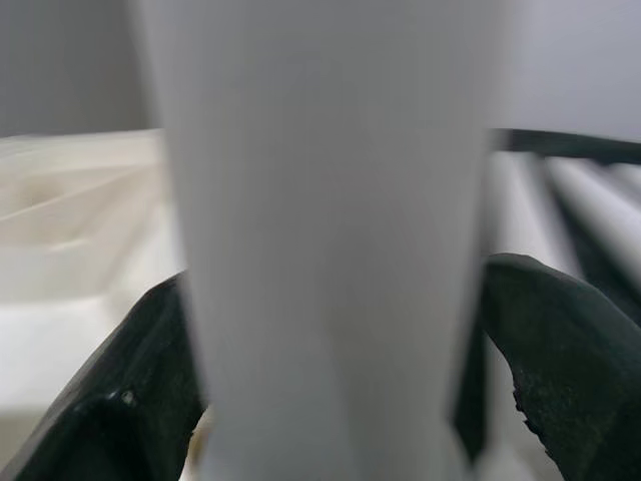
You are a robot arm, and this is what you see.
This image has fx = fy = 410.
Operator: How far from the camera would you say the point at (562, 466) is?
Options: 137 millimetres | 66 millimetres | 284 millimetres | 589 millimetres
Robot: 66 millimetres
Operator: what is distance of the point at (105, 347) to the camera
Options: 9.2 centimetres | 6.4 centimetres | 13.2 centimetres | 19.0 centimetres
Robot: 6.4 centimetres
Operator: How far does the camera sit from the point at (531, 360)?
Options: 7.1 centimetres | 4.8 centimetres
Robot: 7.1 centimetres
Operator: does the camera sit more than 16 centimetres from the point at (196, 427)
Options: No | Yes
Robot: No
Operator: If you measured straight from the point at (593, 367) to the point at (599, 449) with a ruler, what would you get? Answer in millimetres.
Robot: 12 millimetres.
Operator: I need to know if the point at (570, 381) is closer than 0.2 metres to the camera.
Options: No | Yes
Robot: Yes
